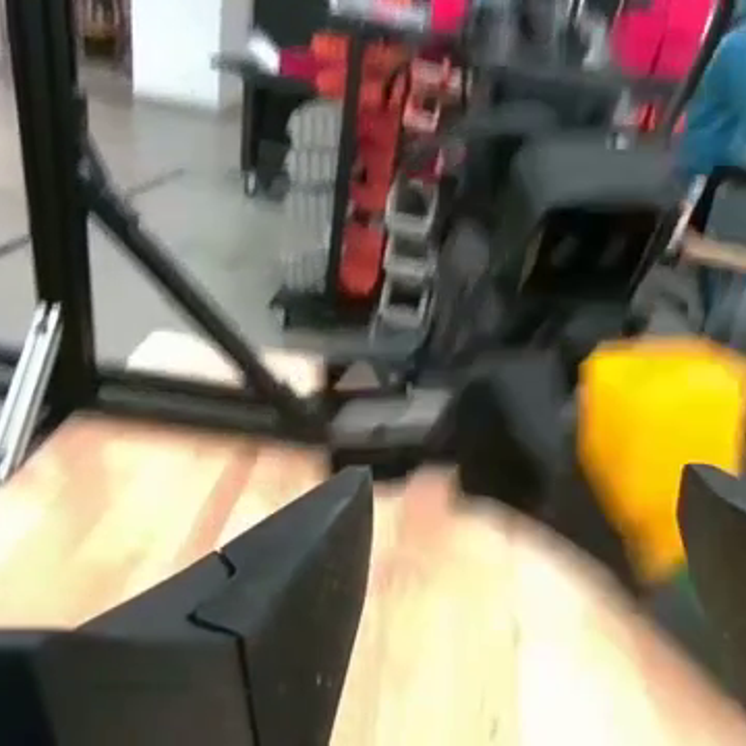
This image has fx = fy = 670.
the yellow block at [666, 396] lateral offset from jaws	Right by 48 millimetres.
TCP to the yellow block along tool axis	82 millimetres.
